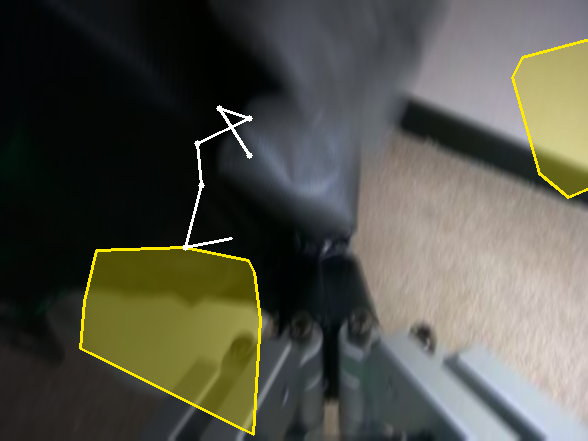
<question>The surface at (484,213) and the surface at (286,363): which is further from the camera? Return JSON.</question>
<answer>{"answer": "surface at (484,213)"}</answer>
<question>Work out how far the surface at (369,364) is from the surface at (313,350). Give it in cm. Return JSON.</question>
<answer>{"answer_cm": 1.6}</answer>
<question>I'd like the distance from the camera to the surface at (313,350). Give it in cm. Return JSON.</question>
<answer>{"answer_cm": 8.7}</answer>
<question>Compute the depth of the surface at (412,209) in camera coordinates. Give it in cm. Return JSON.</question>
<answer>{"answer_cm": 46.3}</answer>
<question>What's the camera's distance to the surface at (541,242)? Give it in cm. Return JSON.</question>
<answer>{"answer_cm": 48.0}</answer>
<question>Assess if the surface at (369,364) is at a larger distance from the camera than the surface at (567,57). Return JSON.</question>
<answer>{"answer": false}</answer>
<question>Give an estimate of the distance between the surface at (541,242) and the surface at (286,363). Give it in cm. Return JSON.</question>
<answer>{"answer_cm": 57.0}</answer>
